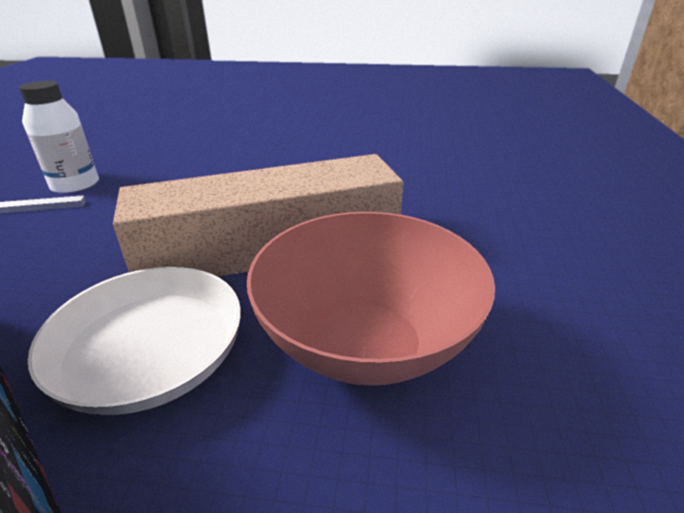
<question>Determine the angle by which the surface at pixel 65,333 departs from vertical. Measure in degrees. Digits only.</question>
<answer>36</answer>
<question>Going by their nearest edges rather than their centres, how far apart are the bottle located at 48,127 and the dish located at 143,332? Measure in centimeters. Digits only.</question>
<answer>20.0</answer>
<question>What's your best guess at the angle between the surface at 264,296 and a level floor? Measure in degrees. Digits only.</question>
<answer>64</answer>
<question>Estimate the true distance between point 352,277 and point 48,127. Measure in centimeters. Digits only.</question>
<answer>31.5</answer>
